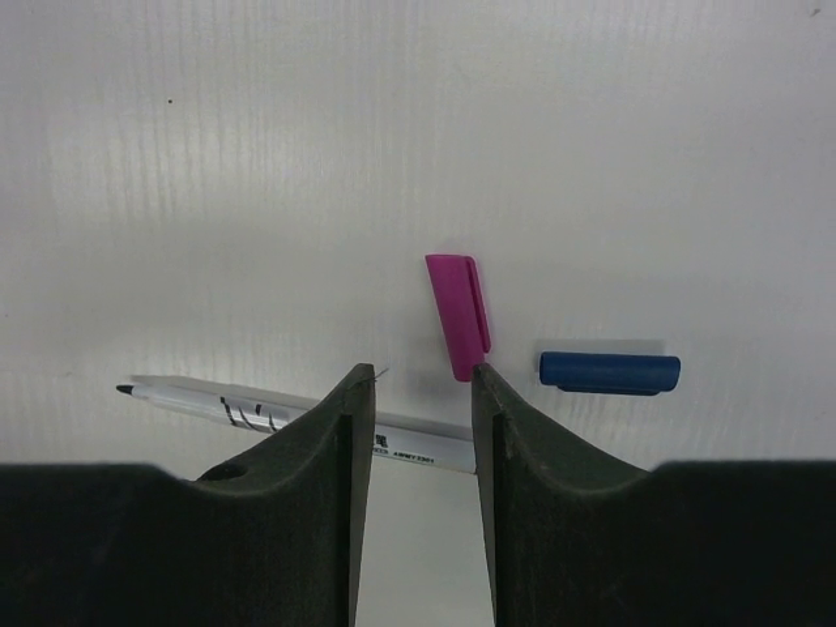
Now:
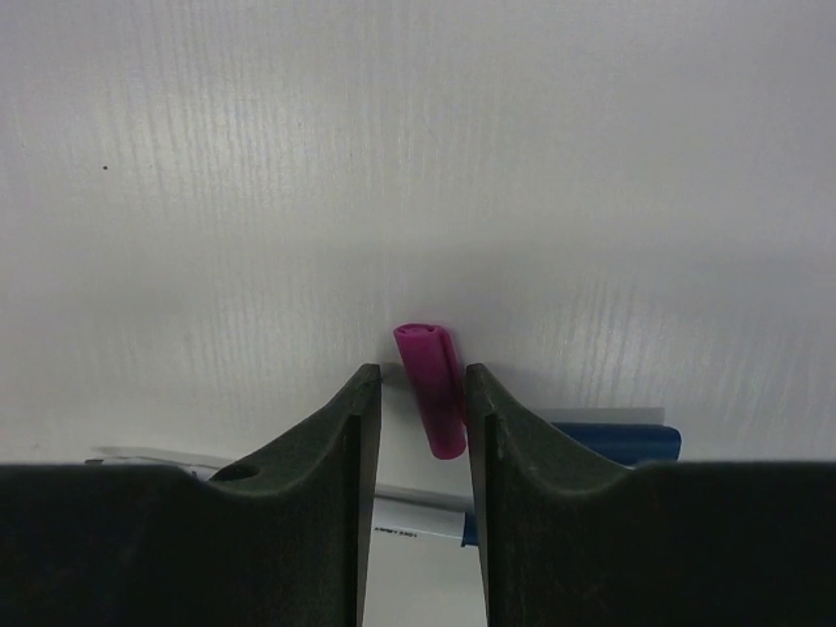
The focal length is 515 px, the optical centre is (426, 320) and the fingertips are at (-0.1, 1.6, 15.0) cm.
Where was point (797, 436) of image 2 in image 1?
[787, 365]
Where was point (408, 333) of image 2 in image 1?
[437, 256]
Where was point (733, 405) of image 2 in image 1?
[729, 336]
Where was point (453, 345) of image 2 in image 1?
[476, 274]
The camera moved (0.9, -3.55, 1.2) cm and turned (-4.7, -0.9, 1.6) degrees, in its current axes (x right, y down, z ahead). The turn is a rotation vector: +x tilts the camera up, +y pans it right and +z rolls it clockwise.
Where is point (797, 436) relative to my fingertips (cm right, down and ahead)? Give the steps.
In image 1: (787, 365)
Lens distortion: small
With the camera's turn undone = (787, 365) rotated by (4.7, 0.9, -1.6) degrees = (799, 313)
Shift in y = 313 - 436 = -123 px
Pixels from centre = 313 - 320 = -7 px
Depth = (focal length · move down - pixels from centre · move ahead) / shift = (515 · (-3.55) - (-7) · 1.2) / (-123) = (-1828.25 - (-8.4)) / (-123) = -1819.85 / (-123) = 14.8 cm
Right of the camera ≈ 10.8 cm
Down from the camera ≈ 3.4 cm
From the fingertips = (right, down, depth) - fingertips = (10.8, 3.4, 14.8) - (-0.1, 1.6, 15.0) = (10.9, 1.8, -0.2) cm
Between the fingers? no
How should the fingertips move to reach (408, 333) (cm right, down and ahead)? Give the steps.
In image 1: (437, 256)
Lens distortion: small
With the camera's turn undone = (437, 256) rotated by (4.7, 0.9, -1.6) degrees = (443, 212)
Shift in y = 212 - 333 = -121 px
Pixels from centre = 212 - 320 = -108 px
Depth = (focal length · move down - pixels from centre · move ahead) / shift = (515 · (-3.55) - (-108) · 1.2) / (-121) = (-1828.25 - (-129.6)) / (-121) = -1698.65 / (-121) = 14.0 cm
Right of the camera = (x - centre x) · depth / focal length = (408 - 426) · 14.0 / 515 = -0.5 cm
Down from the camera = (y - centre y) · depth / focal length = (333 - 320) · 14.0 / 515 = 0.4 cm
From the fingertips = (right, down, depth) - fingertips = (-0.5, 0.4, 14.0) - (-0.1, 1.6, 15.0) = (-0.4, -1.2, -1.0) cm
Between the fingers? maybe
